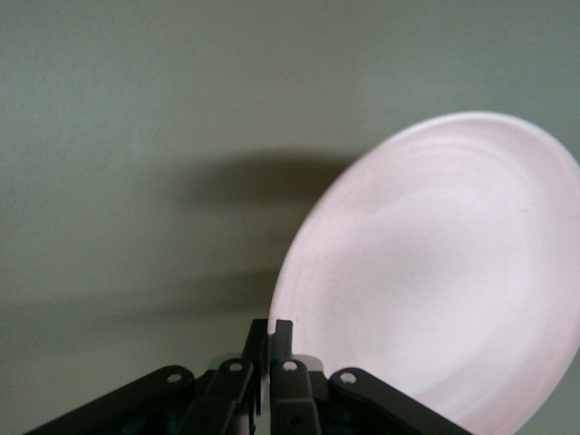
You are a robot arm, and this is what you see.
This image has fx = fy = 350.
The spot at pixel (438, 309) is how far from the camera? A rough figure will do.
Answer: Roughly 20cm
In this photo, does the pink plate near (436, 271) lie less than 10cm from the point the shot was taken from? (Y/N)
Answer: N
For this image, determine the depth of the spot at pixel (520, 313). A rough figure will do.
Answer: Roughly 21cm
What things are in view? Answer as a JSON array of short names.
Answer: ["pale pink plate", "black gripper", "plain grey-green surface"]
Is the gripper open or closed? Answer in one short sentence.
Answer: The gripper is closed on the rim of a plate.
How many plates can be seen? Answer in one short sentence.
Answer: There is one plate.
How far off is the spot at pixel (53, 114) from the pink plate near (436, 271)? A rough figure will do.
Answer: Roughly 23cm
